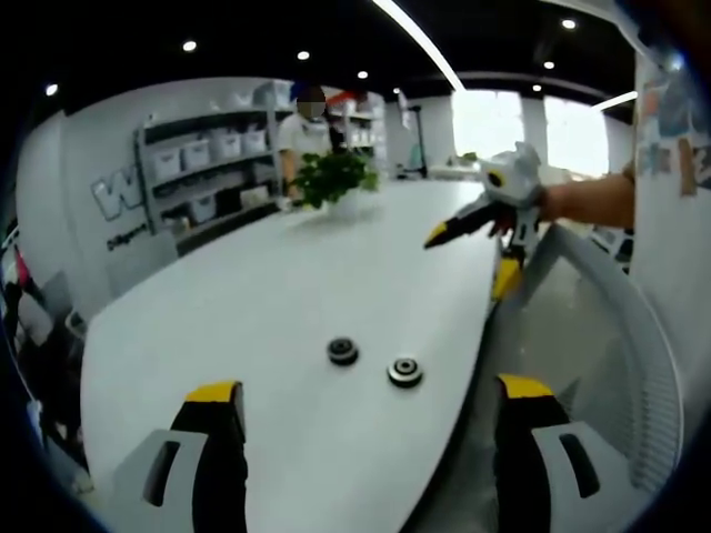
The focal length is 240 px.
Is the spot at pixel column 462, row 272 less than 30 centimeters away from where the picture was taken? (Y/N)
N.
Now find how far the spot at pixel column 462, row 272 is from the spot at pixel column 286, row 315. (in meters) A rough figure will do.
0.37 meters.
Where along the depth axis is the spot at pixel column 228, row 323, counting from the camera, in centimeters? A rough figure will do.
41 centimeters.
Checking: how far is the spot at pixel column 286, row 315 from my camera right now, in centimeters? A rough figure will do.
42 centimeters.
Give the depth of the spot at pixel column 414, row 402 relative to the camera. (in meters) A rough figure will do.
0.24 meters.
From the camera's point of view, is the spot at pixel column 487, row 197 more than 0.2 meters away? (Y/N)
Y.
